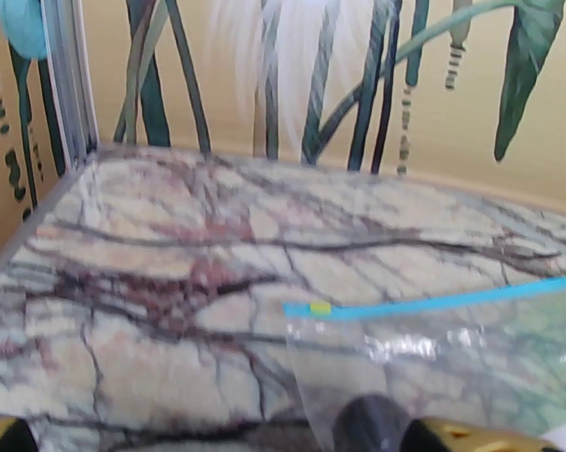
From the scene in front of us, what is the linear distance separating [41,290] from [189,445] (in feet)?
0.56

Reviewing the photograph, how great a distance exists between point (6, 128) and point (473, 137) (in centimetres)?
51.9

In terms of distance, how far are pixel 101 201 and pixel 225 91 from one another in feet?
0.61

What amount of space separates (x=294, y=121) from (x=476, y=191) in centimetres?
23.9

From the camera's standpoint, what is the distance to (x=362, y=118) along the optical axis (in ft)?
1.51

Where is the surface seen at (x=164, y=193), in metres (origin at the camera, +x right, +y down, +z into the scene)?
(-0.114, -0.032, 0.400)

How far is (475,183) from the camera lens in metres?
0.49

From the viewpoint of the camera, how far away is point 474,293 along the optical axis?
33.1 cm

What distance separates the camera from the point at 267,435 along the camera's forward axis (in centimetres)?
22.5

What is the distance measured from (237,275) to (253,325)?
0.05 meters

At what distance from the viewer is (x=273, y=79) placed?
44.6 cm

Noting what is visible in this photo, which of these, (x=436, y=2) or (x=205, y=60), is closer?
(x=436, y=2)

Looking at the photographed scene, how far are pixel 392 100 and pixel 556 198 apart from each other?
10.78 inches

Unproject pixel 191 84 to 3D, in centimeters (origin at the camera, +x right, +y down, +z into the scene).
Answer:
(-10.0, -16.2, 45.9)

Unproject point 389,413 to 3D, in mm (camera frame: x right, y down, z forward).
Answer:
(70, 115, 242)

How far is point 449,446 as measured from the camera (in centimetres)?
7.5

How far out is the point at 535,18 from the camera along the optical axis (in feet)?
1.15

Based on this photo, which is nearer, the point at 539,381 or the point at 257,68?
the point at 539,381

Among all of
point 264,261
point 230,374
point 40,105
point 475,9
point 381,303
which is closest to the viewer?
point 230,374

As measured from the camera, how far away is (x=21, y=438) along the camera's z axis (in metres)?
0.08

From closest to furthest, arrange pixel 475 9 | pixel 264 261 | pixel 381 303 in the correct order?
1. pixel 381 303
2. pixel 264 261
3. pixel 475 9

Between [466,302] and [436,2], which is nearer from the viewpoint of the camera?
[466,302]

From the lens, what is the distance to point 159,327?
278mm
